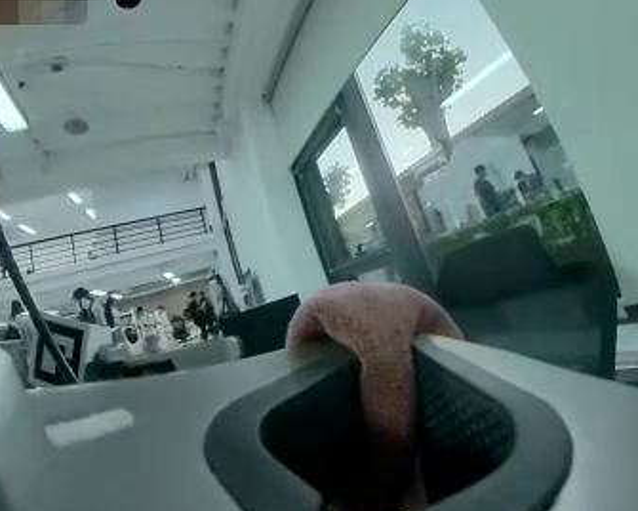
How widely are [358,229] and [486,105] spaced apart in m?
1.09

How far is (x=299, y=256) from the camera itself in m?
2.13

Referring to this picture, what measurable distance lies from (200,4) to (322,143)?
1.28m

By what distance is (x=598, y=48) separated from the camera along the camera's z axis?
0.31 meters

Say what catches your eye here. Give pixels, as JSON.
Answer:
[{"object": "cloth", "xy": [370, 367]}]

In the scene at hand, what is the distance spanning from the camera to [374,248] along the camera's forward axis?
1.61 metres

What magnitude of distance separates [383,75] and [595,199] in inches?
38.13

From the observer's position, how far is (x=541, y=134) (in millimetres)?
574

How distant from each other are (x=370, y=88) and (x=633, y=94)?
42.01 inches

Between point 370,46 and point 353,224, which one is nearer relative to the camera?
point 370,46

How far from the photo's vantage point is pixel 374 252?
61.66 inches

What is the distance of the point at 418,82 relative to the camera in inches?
35.55

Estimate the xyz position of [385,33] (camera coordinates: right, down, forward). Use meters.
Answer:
(0.228, -0.899, 0.931)

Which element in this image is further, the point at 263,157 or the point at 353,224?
the point at 263,157

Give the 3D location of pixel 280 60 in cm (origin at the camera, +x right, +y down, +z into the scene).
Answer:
(-34.0, -134.5, 178.4)

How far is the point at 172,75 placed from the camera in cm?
206.3

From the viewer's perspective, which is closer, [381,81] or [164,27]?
[381,81]

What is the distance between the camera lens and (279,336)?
1.45 metres
